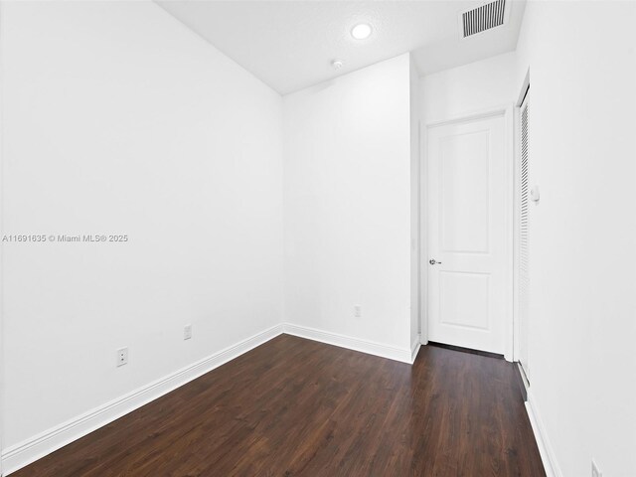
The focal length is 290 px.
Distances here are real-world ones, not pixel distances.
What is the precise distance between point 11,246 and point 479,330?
354 cm

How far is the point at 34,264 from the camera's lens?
5.05ft

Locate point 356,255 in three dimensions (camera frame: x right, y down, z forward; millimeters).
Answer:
(396, 180, 2975)

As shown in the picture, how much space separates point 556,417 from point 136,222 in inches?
104

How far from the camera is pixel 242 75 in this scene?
2.89 m

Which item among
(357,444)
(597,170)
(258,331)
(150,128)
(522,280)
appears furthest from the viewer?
(258,331)

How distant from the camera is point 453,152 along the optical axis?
291 cm

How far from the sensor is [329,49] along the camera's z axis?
2584mm

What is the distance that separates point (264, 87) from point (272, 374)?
2930 millimetres

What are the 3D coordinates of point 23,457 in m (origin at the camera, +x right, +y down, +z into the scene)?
(-1.53, 1.13, 1.49)

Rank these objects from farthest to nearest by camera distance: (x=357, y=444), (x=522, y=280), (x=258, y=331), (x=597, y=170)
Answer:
(x=258, y=331) > (x=522, y=280) > (x=357, y=444) > (x=597, y=170)

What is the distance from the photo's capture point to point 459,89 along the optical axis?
2846mm

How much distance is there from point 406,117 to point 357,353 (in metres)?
2.30

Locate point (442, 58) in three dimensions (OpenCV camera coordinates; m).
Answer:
(1.18, -1.70, 2.71)

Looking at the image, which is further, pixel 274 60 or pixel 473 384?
pixel 274 60

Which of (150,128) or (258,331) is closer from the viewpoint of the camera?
(150,128)

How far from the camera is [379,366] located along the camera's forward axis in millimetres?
2572

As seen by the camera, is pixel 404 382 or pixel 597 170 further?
pixel 404 382

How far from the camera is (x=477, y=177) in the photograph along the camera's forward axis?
280 centimetres

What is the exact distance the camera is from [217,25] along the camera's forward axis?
7.59 ft

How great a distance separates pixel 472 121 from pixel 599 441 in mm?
2695

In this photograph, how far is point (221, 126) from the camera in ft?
8.70

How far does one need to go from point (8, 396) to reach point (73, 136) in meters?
1.41
